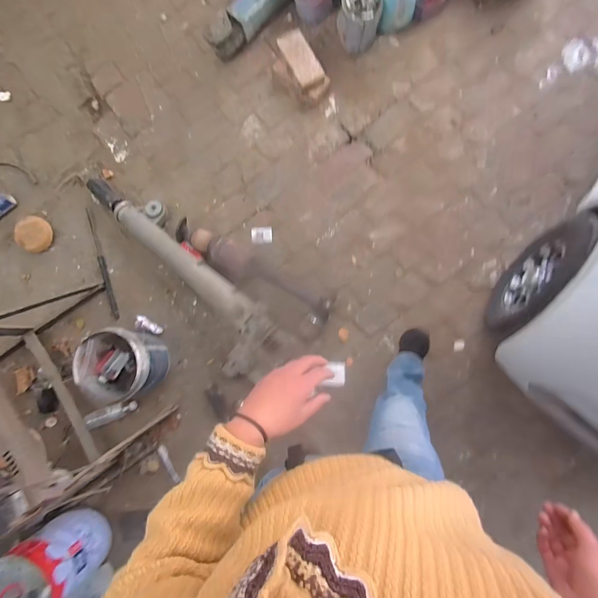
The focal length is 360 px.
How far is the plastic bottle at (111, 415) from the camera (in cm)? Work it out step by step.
Edge pixels: (85, 424), (137, 403)
Physical span: about 23.4 cm
Apparent span = sqrt((137 - 85)^2 + (424 - 403)^2) = 56 px
Depth = focal length * physical span / apparent span = 360 * 23.4 / 56 = 150.4 cm
